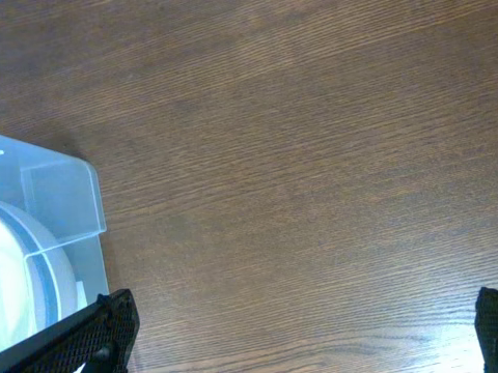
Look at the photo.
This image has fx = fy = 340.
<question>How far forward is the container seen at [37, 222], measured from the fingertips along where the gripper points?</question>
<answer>7.3 inches.</answer>
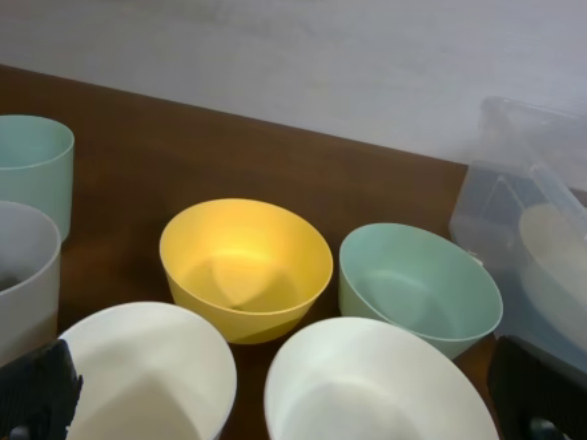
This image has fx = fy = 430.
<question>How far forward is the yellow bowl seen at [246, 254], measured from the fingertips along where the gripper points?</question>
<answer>9.3 inches.</answer>
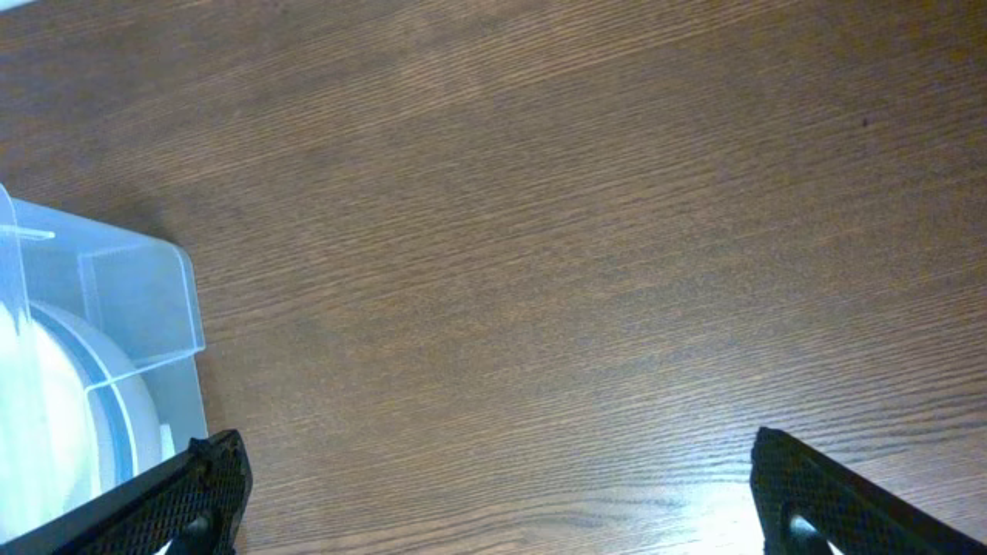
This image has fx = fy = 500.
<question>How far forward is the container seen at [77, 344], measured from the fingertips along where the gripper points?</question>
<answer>6.2 inches.</answer>
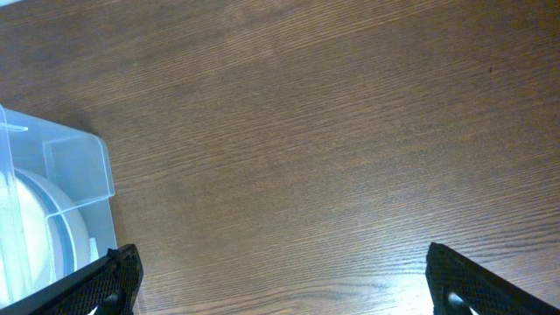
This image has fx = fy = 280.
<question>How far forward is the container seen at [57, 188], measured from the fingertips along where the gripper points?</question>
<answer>7.3 inches.</answer>
